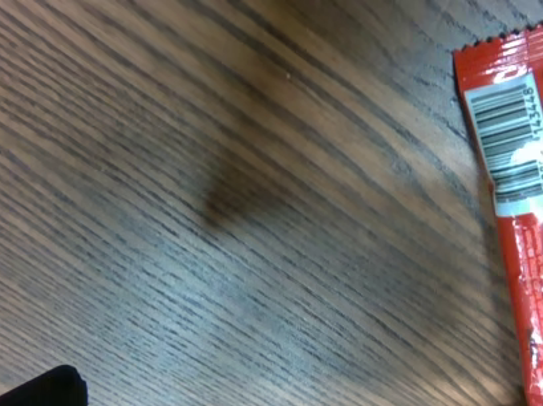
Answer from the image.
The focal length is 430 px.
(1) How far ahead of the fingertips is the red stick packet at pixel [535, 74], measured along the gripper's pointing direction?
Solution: 1.5 in.
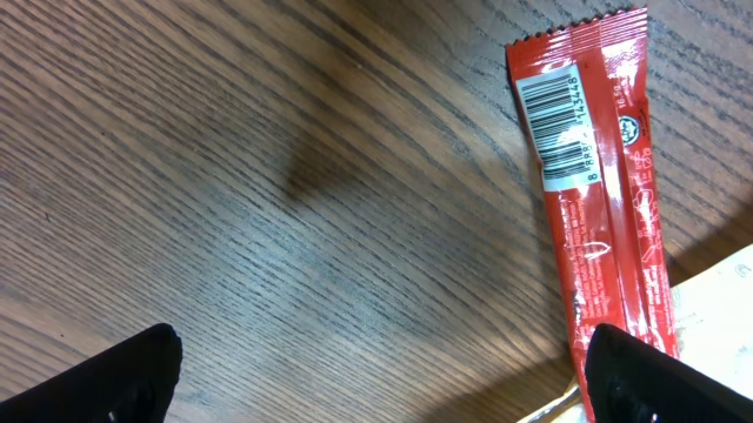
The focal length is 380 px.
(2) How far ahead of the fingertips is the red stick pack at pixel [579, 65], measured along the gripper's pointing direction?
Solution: 1.5 in.
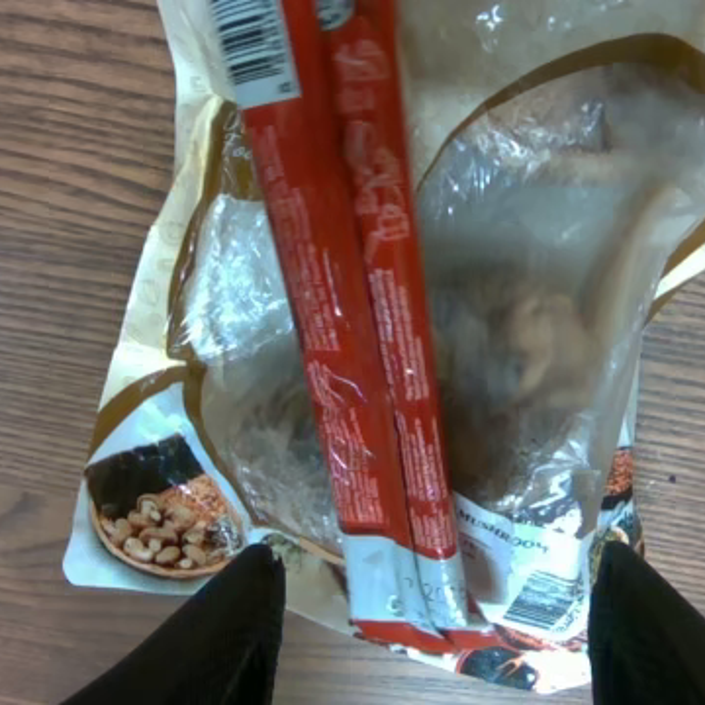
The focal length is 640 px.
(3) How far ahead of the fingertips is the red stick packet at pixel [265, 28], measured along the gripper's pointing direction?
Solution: 1.2 in.
